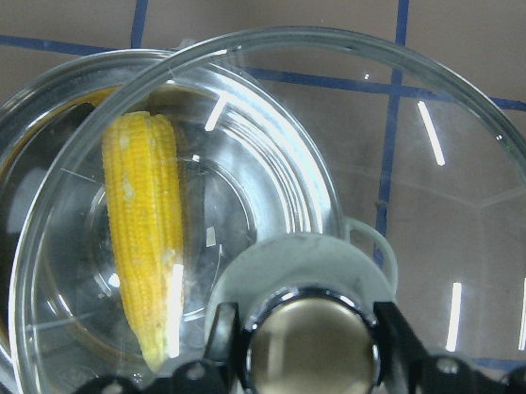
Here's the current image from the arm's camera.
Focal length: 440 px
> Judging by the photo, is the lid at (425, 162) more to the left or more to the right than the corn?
Right
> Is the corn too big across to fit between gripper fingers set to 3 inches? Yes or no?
No
